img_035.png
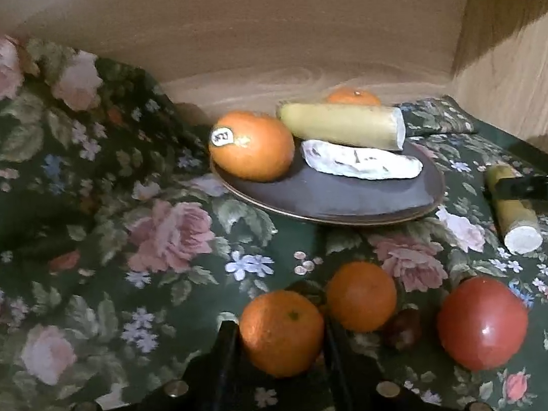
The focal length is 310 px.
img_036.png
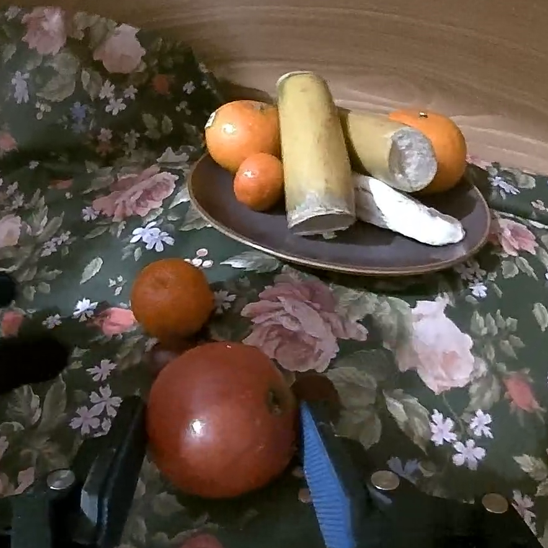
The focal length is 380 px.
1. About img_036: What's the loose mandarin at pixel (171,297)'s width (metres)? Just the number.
0.038
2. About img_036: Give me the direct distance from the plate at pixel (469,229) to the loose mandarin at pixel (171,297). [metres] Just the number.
0.172
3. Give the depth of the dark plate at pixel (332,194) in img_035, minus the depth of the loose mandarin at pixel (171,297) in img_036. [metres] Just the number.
0.072
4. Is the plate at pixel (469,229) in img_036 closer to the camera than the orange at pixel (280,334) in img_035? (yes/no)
No.
